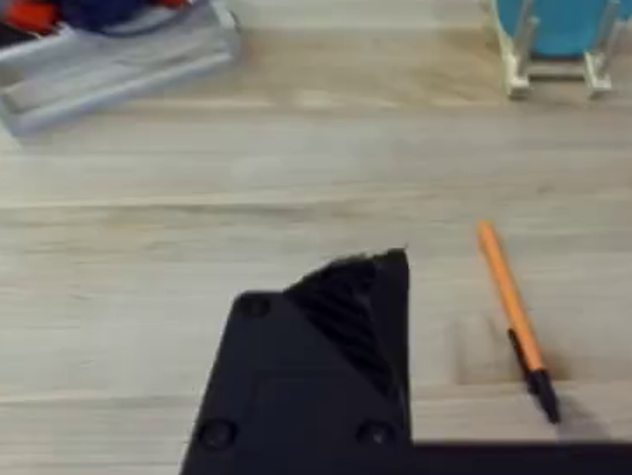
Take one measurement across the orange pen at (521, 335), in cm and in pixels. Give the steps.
Physical span ≈ 14.1 cm
Edge pixels: (481, 223), (554, 423)
Span in pixels = √((554 − 481)² + (423 − 223)²) = 213 px
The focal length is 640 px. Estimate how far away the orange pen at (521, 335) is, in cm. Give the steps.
Depth = focal length × physical span ÷ span in pixels = 640 × 14.1 ÷ 213 = 42.4 cm
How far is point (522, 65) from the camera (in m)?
0.508
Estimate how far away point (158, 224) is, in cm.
44.6
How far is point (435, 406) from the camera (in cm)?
39.1
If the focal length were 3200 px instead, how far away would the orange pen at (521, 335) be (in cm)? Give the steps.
Depth = focal length × physical span ÷ span in pixels = 3200 × 14.1 ÷ 213 = 211.8 cm
